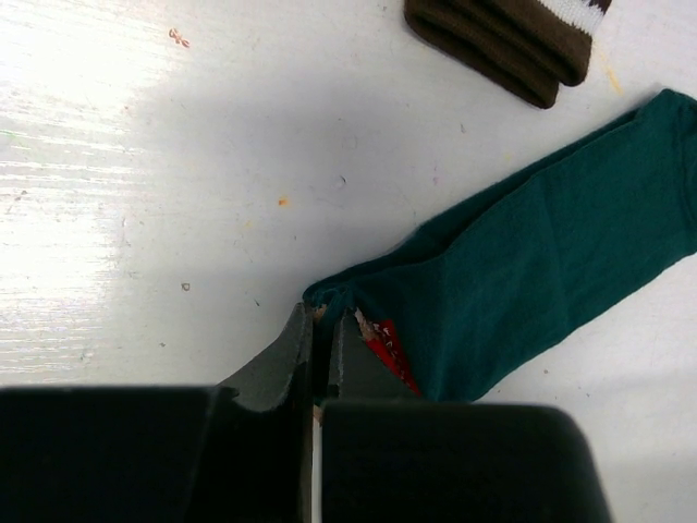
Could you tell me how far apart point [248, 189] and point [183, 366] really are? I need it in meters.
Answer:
About 0.068 meters.
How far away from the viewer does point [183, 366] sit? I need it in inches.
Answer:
About 6.0 inches.
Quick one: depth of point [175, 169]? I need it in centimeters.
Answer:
About 13.1 centimeters.
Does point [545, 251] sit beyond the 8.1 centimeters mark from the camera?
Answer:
Yes.
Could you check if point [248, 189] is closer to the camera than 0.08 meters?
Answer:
No.
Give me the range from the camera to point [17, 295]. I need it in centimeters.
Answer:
About 12.8 centimeters.
